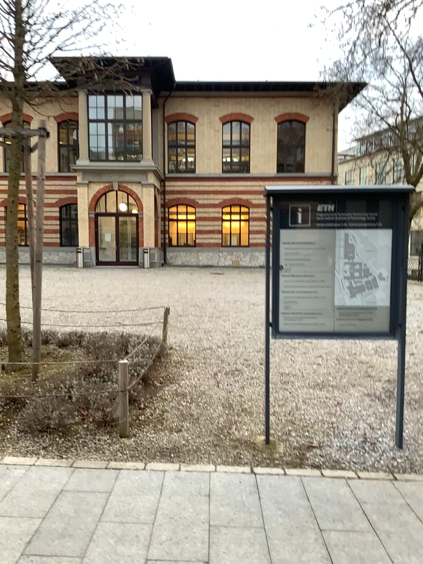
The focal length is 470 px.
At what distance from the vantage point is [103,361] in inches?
195

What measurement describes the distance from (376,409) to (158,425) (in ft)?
6.51

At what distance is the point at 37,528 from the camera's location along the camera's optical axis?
7.91 feet

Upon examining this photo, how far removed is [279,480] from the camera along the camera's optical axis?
3.06 m

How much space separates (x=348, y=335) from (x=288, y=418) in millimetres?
1047

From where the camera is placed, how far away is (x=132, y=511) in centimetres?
261

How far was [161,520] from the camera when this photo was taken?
2.53m

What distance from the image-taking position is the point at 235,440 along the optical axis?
365cm

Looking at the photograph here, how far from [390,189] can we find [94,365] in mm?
3274

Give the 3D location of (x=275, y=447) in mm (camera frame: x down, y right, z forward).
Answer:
(1310, 495, 3568)

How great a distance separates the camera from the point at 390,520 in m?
2.63

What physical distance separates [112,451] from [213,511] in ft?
3.36

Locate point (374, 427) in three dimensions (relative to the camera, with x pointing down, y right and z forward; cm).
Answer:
(127, 138, 392)

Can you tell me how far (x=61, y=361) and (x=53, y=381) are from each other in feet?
1.71

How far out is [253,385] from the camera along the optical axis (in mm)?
4836

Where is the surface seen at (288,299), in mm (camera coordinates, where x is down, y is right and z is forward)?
(184, 602, 3604)

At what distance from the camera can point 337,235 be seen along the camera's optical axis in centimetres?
356

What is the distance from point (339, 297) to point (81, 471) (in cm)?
222
